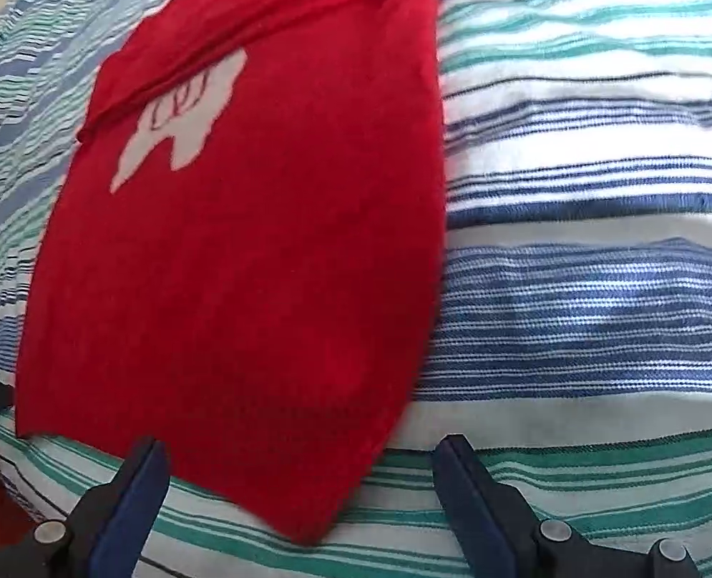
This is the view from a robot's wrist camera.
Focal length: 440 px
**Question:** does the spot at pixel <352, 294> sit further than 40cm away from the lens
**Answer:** No.

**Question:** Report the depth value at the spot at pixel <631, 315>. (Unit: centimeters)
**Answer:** About 11.5cm.

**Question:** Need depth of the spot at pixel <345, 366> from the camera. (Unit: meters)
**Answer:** Estimated at 0.157m.

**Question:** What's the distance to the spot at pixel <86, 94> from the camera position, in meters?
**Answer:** Roughly 0.470m.

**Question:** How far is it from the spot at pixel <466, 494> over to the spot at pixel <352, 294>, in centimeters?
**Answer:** Approximately 9.2cm.

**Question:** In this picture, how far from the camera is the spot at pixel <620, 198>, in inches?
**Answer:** Roughly 5.0in from the viewpoint.

